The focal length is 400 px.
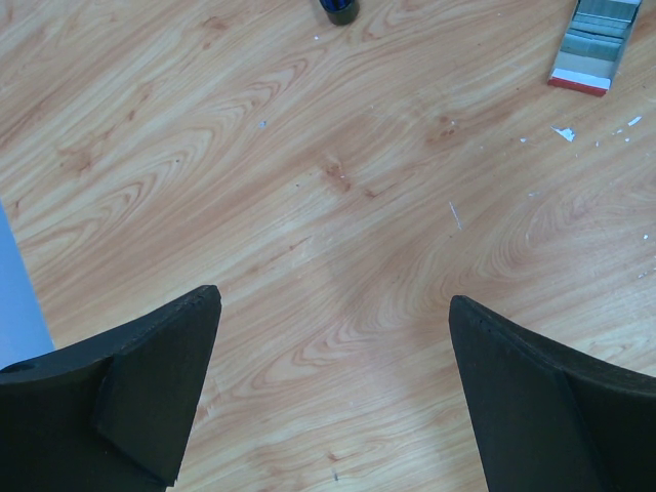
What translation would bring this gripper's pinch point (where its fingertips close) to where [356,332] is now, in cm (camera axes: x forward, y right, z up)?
(16.1, 1.8, -4.6)

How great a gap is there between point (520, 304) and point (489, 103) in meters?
0.148

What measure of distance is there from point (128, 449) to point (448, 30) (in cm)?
32.8

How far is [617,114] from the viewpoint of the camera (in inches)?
10.65

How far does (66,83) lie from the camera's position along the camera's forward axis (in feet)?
1.297

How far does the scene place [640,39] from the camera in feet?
0.882

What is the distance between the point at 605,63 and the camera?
0.269 metres

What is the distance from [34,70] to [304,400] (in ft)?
1.400

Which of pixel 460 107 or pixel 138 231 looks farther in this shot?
pixel 138 231

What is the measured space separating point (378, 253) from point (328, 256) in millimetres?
40

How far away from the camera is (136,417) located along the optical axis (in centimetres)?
9.0

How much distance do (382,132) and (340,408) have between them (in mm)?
217

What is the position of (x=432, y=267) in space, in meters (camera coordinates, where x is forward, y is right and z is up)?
(0.298, 0.073, -0.013)

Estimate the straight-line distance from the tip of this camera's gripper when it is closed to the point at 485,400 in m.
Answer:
0.062

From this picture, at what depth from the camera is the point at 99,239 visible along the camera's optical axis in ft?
1.236

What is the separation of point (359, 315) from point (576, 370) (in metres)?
0.236

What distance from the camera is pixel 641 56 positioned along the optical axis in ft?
0.880

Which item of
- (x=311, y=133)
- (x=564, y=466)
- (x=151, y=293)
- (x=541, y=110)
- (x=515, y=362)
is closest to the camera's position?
(x=564, y=466)

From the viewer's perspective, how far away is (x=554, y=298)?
0.905 ft

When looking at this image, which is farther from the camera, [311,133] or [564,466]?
[311,133]

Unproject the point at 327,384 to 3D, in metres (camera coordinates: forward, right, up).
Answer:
(0.315, -0.005, -0.106)

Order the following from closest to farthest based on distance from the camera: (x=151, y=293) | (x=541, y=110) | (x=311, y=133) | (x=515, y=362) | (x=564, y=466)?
1. (x=564, y=466)
2. (x=515, y=362)
3. (x=541, y=110)
4. (x=311, y=133)
5. (x=151, y=293)

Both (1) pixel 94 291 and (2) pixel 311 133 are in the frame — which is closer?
(2) pixel 311 133

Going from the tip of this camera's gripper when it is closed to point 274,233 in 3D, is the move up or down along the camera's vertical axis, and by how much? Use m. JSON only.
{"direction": "up", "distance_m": 0.032}

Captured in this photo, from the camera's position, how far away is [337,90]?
32.2 cm

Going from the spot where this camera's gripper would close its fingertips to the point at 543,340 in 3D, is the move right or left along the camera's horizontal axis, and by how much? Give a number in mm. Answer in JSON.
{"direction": "right", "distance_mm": 52}

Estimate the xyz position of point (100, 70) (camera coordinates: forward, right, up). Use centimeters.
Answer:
(38.5, -22.7, 17.5)
